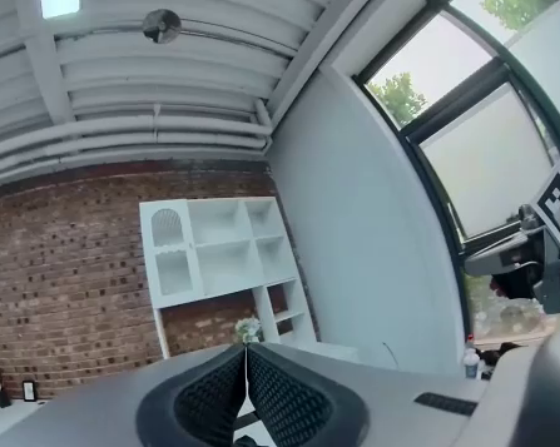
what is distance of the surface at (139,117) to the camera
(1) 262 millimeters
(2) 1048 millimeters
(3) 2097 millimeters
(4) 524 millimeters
(2)
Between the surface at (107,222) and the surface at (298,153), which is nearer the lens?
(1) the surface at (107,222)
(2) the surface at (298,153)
(1)
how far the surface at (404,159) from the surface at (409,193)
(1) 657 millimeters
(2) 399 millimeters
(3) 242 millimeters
(3)
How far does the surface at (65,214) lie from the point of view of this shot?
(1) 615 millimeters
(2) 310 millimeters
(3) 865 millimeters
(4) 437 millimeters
(3)
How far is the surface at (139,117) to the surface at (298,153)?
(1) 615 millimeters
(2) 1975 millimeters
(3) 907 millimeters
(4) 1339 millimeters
(4)
